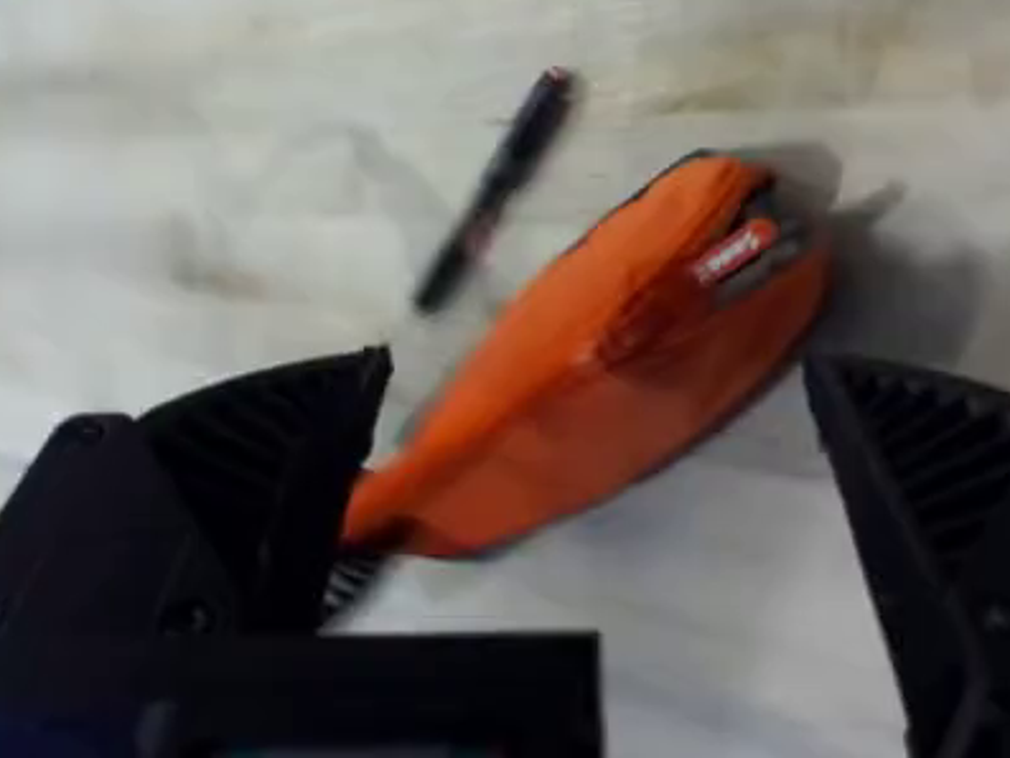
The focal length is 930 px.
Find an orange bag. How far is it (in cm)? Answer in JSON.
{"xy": [647, 329], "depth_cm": 27.6}
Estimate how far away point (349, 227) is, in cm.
46.3
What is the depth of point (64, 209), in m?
0.599
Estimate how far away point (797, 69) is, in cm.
33.2
